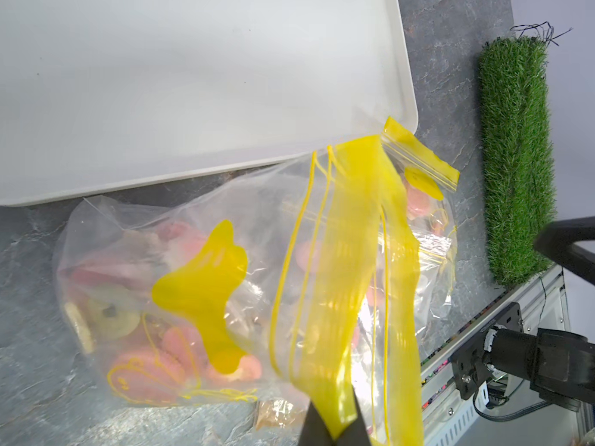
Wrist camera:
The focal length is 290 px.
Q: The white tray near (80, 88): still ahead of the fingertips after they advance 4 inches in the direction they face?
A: yes
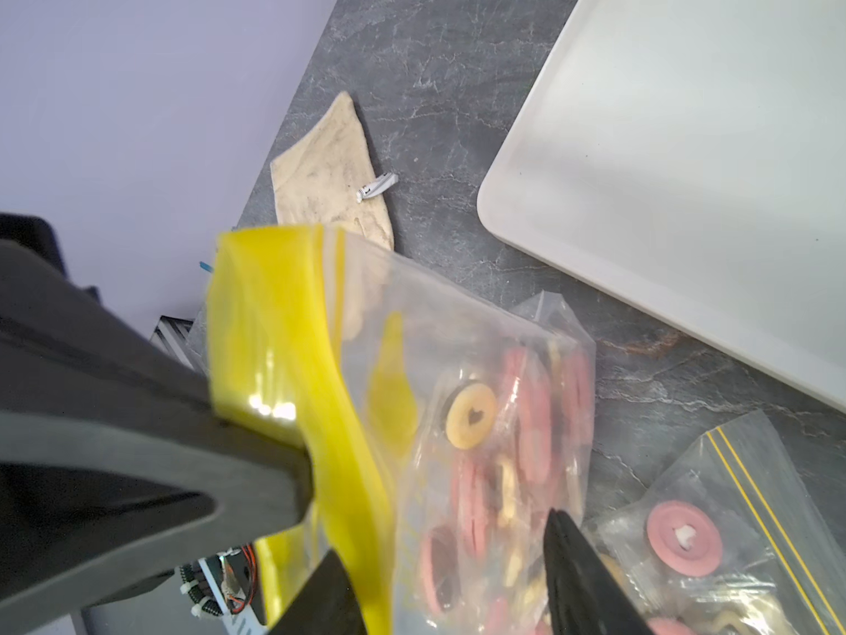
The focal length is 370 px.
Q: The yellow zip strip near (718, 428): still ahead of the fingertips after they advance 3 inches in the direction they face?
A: yes
